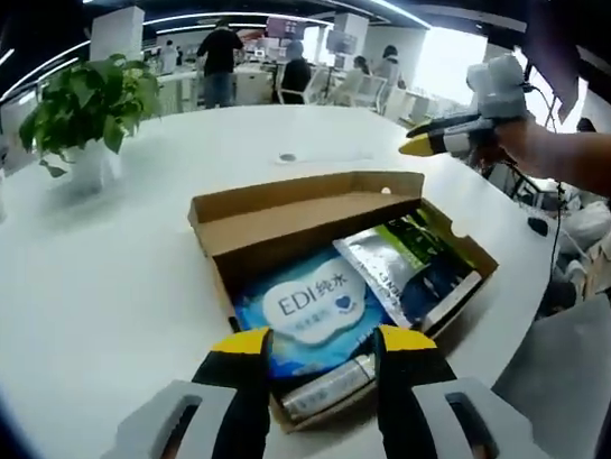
(1) So how far is the blue soft pack at (307, 311) from the surface at (252, 259)? Report lengths in centimetres. Just the number.
Solution: 7.3
(2) Depth to the blue soft pack at (307, 311), please. Report lengths in centimetres. Just the number.
Solution: 22.3
(3) How far off is the surface at (325, 223) from the surface at (207, 342)? Report lengths in centimetres. Just the number.
Solution: 18.2
(4) The surface at (324, 386) and the surface at (232, 282): which of them is farther from the lens?
Solution: surface at (232, 282)
(5) The small pale tube at (327, 382) — depth? Report lengths in centimetres. Just the number.
Solution: 17.7
